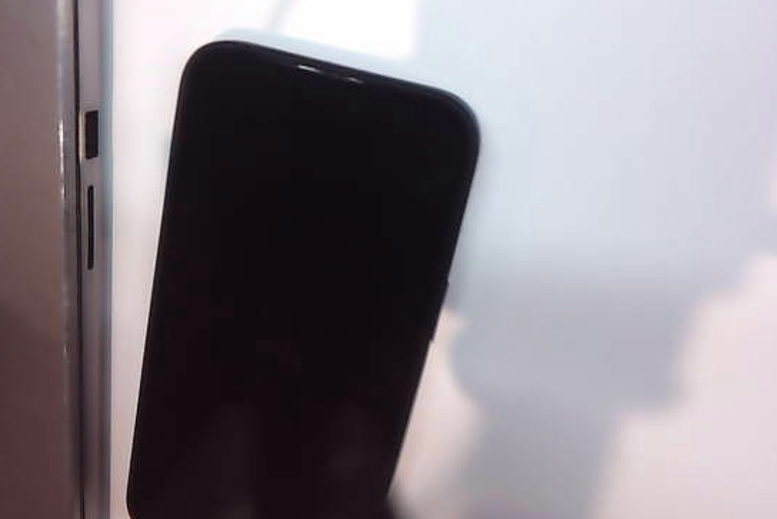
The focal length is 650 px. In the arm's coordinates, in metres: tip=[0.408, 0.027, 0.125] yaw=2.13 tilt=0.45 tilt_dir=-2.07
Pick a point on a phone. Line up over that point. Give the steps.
Phone: at (304, 280)
Spot straight below the gripper: (397, 272)
Offset right in the image ≈ -0.026 m
Offset up in the image ≈ -0.005 m
Image right, in the arm's axes = (cos(yaw), sin(yaw)) = (cos(2.13), sin(2.13)) = (-0.531, 0.848)
Image up, in the arm's axes = (-sin(yaw), cos(yaw)) = (-0.848, -0.531)
Move = offset right · image right + offset up · image up = -0.026 · (-0.531, 0.848) + (-0.005) · (-0.848, -0.531) = (0.018, -0.019) m
Target = tip + move = (0.408, 0.027) + (0.018, -0.019) = (0.426, 0.008) m
Distance to move = √(0.018² + (-0.019)²) = 0.026 m
Lined up already (within 0.02 m)? 0.026 ≥ 0.02, so no
